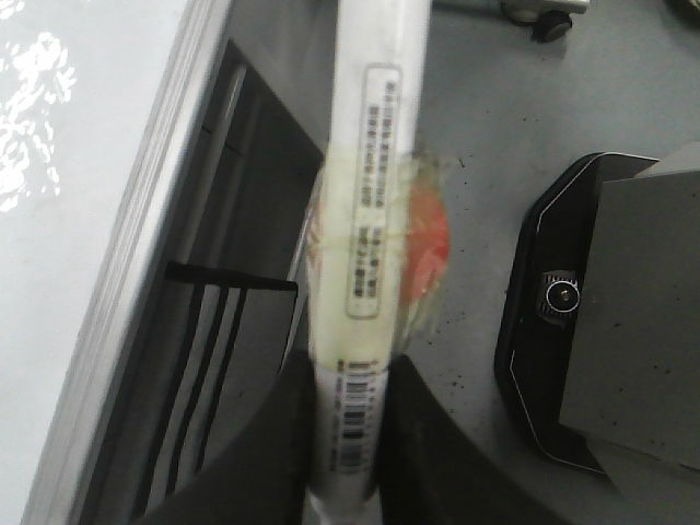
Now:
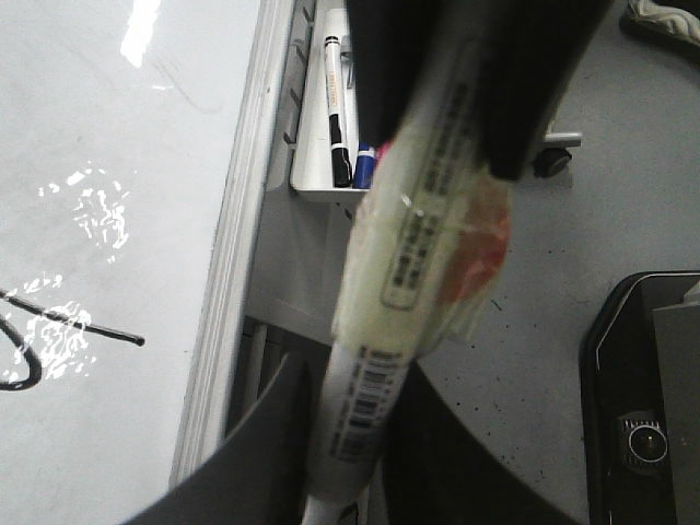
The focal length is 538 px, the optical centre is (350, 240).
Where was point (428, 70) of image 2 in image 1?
moved
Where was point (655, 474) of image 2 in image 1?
[562, 323]
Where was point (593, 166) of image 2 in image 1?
[590, 39]
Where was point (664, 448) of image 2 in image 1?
[575, 302]
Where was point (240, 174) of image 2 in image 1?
out of view
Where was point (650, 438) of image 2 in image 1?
[566, 291]
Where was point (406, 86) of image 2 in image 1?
moved
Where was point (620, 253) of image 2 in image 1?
[590, 131]
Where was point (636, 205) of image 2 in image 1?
[619, 87]
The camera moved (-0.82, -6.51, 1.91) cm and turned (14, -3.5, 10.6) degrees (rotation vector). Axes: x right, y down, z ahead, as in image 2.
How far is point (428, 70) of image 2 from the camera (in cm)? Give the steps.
In image 1: it moved, so can't triangulate
Depth by eye ≈ 7.7 cm
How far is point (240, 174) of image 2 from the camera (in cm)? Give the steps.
In image 1: out of view, so can't triangulate
Depth by eye ≈ 28.0 cm
